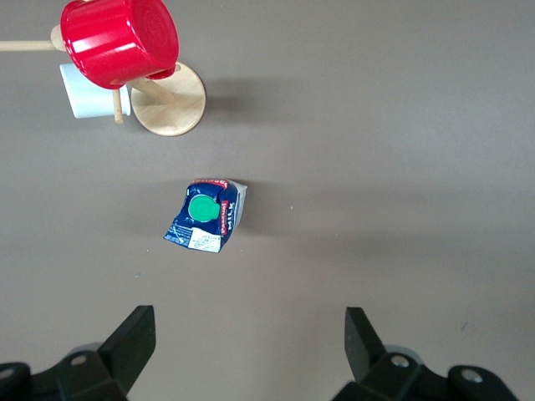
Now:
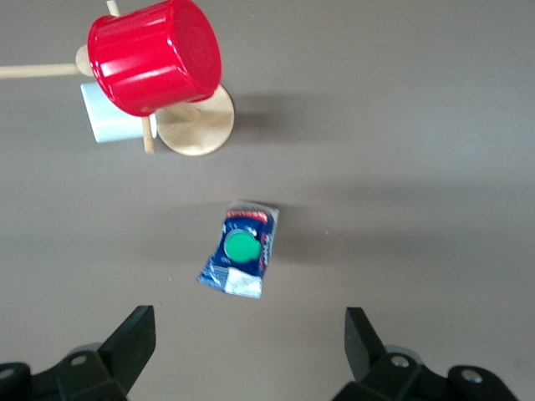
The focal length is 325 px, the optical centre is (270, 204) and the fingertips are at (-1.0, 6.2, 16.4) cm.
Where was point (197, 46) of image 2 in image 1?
[155, 27]
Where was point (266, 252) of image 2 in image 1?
[230, 219]
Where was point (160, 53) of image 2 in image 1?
[122, 32]
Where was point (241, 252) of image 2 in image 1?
[202, 213]
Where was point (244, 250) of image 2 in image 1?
[205, 211]
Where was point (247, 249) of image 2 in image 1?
[208, 210]
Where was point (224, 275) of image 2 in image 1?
[188, 234]
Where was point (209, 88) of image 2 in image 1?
[167, 65]
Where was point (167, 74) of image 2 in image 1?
[128, 51]
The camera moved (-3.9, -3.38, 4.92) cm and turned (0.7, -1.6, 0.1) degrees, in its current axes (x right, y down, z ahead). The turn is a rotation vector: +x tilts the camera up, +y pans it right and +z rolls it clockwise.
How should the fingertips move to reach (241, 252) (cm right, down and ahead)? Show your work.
Match in image 1: (202, 213)
Lens distortion: small
Corrected for the turn = (202, 213) rotated by (-0.7, 1.6, -0.1) degrees = (211, 217)
Parallax in y = 217 - 252 = -35 px
Pixels from centre = 217 - 204 = 13 px
Depth = (focal length · move down - pixels from centre · move ahead) / parallax = (325 · (-3.38) - 13 · 4.92) / (-35) = (-1098.5 - 63.96) / (-35) = -1162.46 / (-35) = 33.2 cm
Right of the camera = (x - centre x) · depth / focal length = (241 - 270) · 33.2 / 325 = -3.0 cm
Down from the camera = (y - centre y) · depth / focal length = (252 - 204) · 33.2 / 325 = 4.9 cm
Offset = (right, down, depth) - fingertips = (-3.0, 4.9, 33.2) - (-1.0, 6.2, 16.4) = (-2.0, -1.3, 16.8) cm
Between the fingers? no
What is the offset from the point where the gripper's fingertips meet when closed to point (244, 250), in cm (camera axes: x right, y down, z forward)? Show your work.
Match in image 1: (205, 211)
Lens distortion: small
Corrected for the turn = (205, 211) rotated by (-0.7, 1.6, -0.1) degrees = (214, 215)
Parallax in y = 215 - 250 = -35 px
Pixels from centre = 215 - 204 = 11 px
Depth = (focal length · move down - pixels from centre · move ahead) / parallax = (325 · (-3.38) - 11 · 4.92) / (-35) = (-1098.5 - 54.12) / (-35) = -1152.62 / (-35) = 32.9 cm
Right of the camera = (x - centre x) · depth / focal length = (244 - 270) · 32.9 / 325 = -2.6 cm
Down from the camera = (y - centre y) · depth / focal length = (250 - 204) · 32.9 / 325 = 4.7 cm
Offset = (right, down, depth) - fingertips = (-2.6, 4.7, 32.9) - (-1.0, 6.2, 16.4) = (-1.6, -1.5, 16.5) cm
Between the fingers? no
